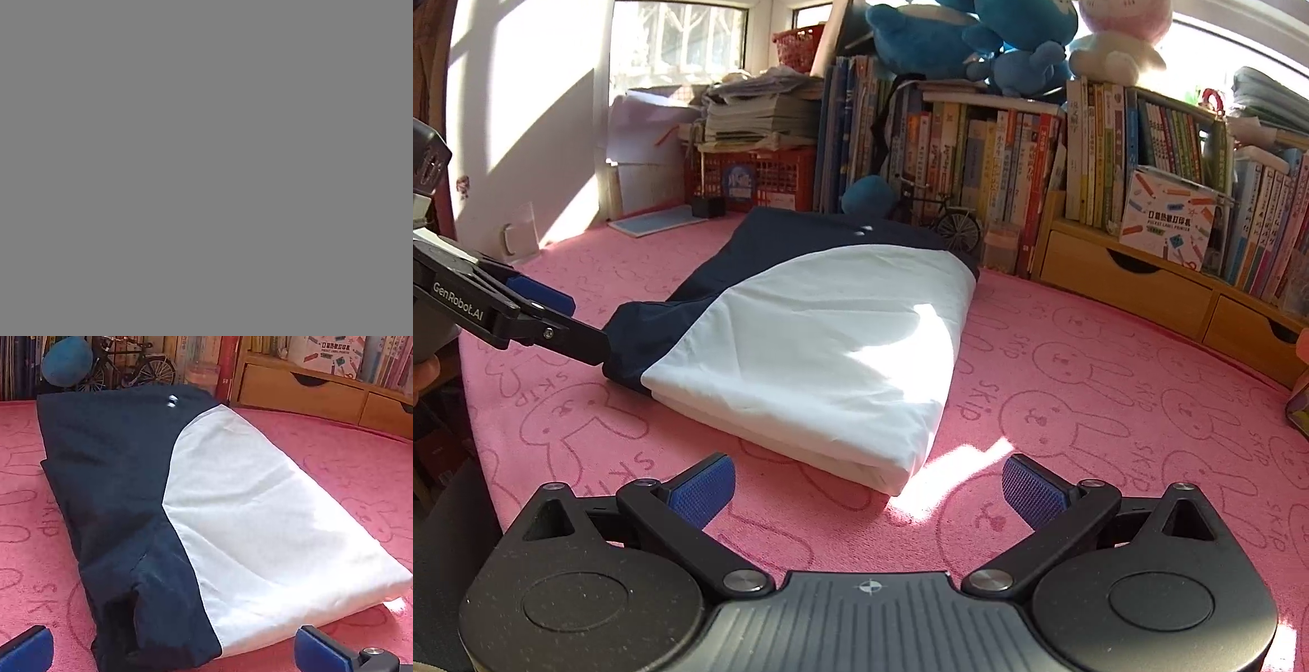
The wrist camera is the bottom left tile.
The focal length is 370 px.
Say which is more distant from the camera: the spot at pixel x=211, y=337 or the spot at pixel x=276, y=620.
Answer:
the spot at pixel x=211, y=337
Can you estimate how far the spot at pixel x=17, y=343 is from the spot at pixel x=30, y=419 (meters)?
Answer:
0.127 m
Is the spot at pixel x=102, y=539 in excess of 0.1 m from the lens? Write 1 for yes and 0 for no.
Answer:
1
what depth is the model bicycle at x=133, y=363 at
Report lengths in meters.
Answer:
0.541 m
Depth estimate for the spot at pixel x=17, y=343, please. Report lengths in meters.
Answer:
0.450 m
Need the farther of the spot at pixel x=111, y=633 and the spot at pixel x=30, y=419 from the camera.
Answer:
the spot at pixel x=30, y=419
